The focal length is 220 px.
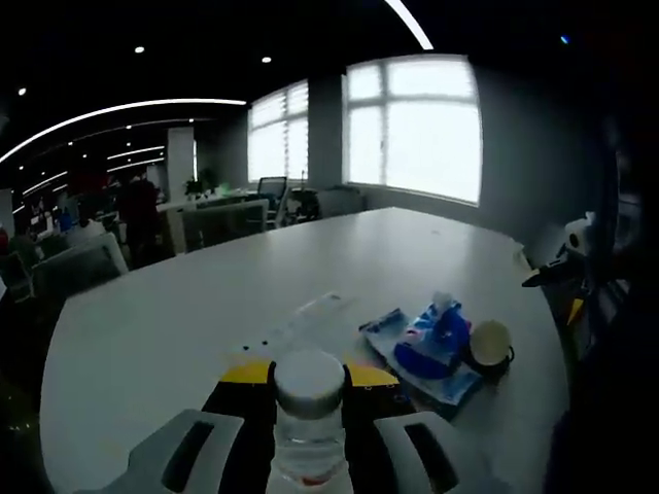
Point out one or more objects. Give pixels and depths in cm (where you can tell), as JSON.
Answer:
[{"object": "tissue pack", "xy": [438, 345], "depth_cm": 26.5}, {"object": "cup", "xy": [489, 343], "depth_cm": 24.1}, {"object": "clear water bottle", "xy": [307, 412]}, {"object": "strip", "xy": [309, 314], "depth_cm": 42.0}]

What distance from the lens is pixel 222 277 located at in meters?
0.562

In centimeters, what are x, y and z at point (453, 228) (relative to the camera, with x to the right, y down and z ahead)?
(67.0, -15.6, 94.8)

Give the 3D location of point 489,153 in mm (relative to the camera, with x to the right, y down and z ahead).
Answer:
(1551, -973, 1372)

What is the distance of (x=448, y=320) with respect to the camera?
0.292 metres

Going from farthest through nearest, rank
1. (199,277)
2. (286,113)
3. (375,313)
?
(286,113) → (199,277) → (375,313)

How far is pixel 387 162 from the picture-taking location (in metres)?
2.202

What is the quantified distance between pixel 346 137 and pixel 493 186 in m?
1.797

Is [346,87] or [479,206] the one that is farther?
[346,87]

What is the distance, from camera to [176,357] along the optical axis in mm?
296

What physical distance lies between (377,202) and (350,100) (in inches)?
55.35

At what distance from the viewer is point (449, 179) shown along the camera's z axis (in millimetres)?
1785

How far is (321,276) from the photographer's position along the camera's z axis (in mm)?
558

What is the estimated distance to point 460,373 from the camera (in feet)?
0.788

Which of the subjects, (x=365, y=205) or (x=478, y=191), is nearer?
(x=478, y=191)

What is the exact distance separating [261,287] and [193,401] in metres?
0.323

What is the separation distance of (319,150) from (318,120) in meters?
0.440

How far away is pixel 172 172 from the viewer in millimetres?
3863
